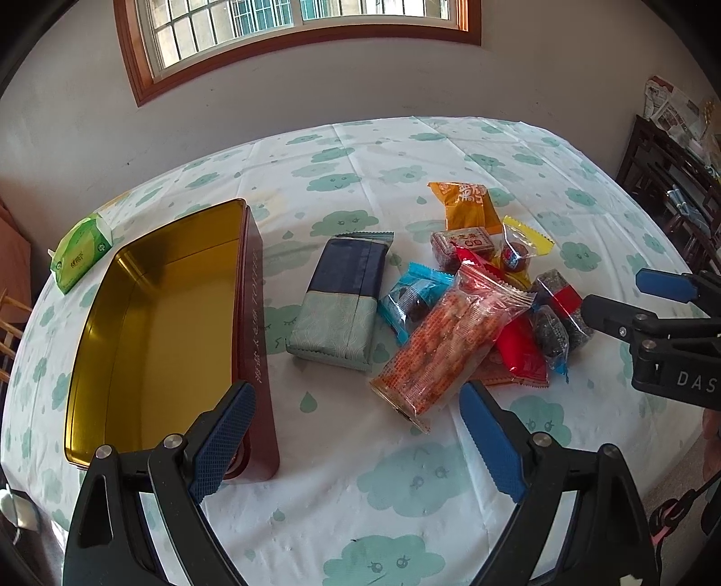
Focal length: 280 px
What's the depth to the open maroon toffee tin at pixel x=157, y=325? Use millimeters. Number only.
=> 219
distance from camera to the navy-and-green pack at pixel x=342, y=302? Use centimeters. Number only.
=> 19.5
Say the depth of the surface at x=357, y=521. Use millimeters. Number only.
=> 124
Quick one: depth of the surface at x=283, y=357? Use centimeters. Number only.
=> 19.1
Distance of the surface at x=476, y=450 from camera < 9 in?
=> Yes
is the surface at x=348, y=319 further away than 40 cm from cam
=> No
